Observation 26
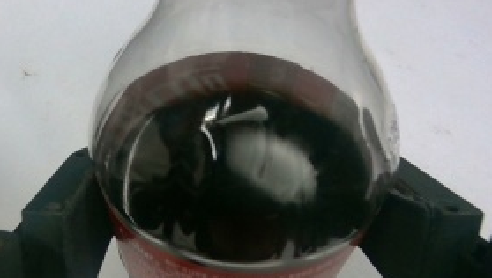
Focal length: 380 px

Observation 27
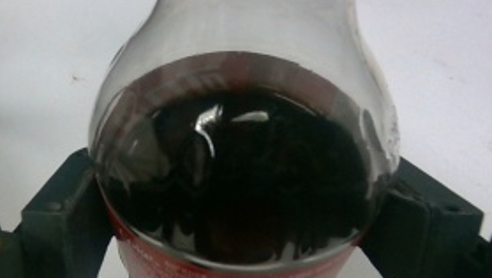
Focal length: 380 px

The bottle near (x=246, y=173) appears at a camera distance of 67mm.
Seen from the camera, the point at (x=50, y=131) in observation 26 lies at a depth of 238mm.
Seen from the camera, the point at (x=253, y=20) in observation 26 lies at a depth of 64mm.
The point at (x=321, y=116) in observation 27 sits 69mm from the camera.
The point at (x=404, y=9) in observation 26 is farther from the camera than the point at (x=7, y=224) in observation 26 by 139mm.
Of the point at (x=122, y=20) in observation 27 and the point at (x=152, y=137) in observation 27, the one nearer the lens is the point at (x=152, y=137) in observation 27.
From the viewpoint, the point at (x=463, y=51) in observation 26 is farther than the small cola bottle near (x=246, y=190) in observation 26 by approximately 240mm.
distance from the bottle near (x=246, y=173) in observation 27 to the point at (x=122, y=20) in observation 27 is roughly 309mm
